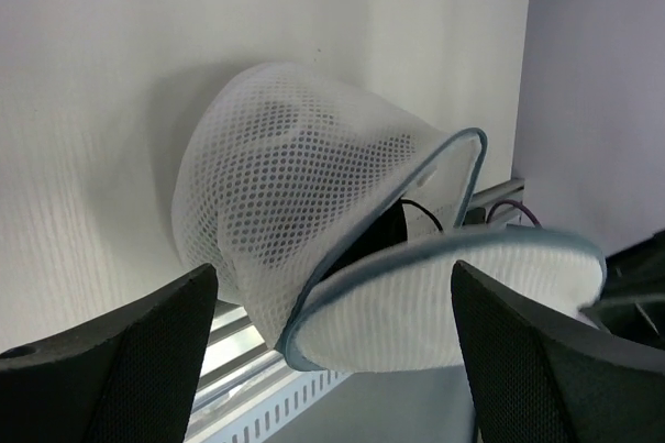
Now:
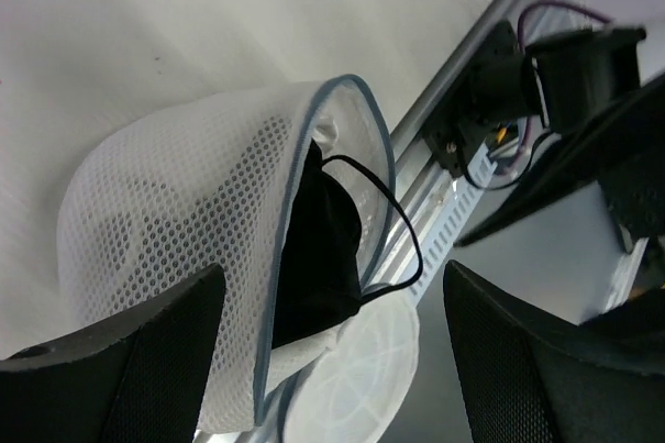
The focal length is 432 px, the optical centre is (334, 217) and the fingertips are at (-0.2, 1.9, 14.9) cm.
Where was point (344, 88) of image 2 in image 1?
[469, 144]
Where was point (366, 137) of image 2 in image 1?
[456, 190]
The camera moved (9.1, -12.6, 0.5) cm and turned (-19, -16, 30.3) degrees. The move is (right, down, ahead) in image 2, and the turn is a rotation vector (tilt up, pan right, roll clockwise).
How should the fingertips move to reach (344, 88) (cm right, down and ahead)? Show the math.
In image 1: (469, 144)
Lens distortion: small
Corrected for the turn = (469, 144) rotated by (19, 16, -30.3) degrees = (528, -153)
Parallax in y = -153 - 88 = -241 px
Pixels from centre = -153 - 217 = -370 px
Depth = (focal length * move down - pixels from centre * move ahead) / parallax = (432 * (-12.6) - (-370) * 0.5) / (-241) = (-5443.2 - (-185)) / (-241) = -5258.2 / (-241) = 21.8 cm
Right of the camera = (x - centre x) * depth / focal length = (344 - 334) * 21.8 / 432 = 0.5 cm
Down from the camera = (y - centre y) * depth / focal length = (88 - 217) * 21.8 / 432 = -6.5 cm
From the fingertips = (right, down, depth) - fingertips = (0.5, -6.5, 21.8) - (-0.2, 1.9, 14.9) = (0.7, -8.4, 6.9) cm
Is that point where the fingertips would close? no
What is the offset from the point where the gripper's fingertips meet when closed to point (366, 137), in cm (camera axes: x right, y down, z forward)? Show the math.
In image 1: (456, 190)
Lens distortion: small
Corrected for the turn = (456, 190) rotated by (19, 16, -30.3) degrees = (537, -83)
Parallax in y = -83 - 137 = -220 px
Pixels from centre = -83 - 217 = -300 px
Depth = (focal length * move down - pixels from centre * move ahead) / parallax = (432 * (-12.6) - (-300) * 0.5) / (-220) = (-5443.2 - (-150)) / (-220) = -5293.2 / (-220) = 24.1 cm
Right of the camera = (x - centre x) * depth / focal length = (366 - 334) * 24.1 / 432 = 1.8 cm
Down from the camera = (y - centre y) * depth / focal length = (137 - 217) * 24.1 / 432 = -4.5 cm
From the fingertips = (right, down, depth) - fingertips = (1.8, -4.5, 24.1) - (-0.2, 1.9, 14.9) = (2.0, -6.4, 9.2) cm
Is that point where the fingertips would close? no
